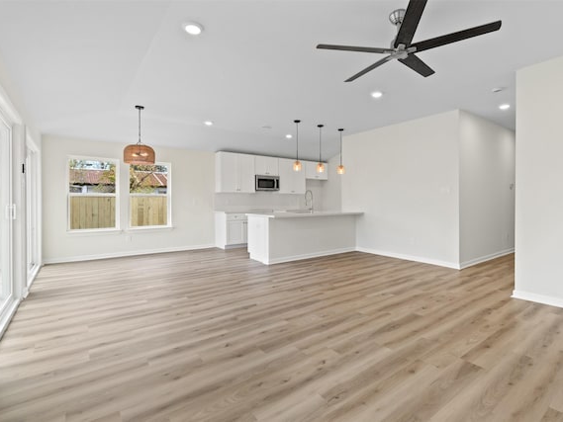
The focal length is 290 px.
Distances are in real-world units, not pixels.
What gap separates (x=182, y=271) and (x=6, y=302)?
2125 millimetres

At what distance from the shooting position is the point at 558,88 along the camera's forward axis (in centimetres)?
300

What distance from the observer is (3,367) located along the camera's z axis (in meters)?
2.13

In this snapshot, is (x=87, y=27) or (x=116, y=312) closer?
(x=87, y=27)

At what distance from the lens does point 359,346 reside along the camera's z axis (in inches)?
89.4

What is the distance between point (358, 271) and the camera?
15.1 feet

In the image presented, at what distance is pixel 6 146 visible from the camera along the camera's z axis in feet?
10.9

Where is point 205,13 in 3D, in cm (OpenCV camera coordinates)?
(-60, -158, 236)

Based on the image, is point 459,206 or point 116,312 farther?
point 459,206

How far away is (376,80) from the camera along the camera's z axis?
3.61m

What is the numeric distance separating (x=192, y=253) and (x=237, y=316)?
3955mm

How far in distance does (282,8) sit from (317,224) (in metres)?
4.12

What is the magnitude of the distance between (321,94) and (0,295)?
4414 millimetres

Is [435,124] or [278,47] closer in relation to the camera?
[278,47]

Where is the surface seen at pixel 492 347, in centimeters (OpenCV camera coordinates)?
(165, 107, 220)

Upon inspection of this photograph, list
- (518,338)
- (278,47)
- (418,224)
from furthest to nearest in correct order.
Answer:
1. (418,224)
2. (278,47)
3. (518,338)

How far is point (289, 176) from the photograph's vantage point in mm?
8116

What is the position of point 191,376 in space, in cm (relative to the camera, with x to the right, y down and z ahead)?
(-59, 109, 196)

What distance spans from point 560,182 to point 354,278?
2618mm

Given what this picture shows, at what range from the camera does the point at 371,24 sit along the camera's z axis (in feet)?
8.12

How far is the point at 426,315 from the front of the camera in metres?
2.81

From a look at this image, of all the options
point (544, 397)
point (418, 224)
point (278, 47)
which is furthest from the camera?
point (418, 224)

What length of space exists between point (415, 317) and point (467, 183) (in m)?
3.08
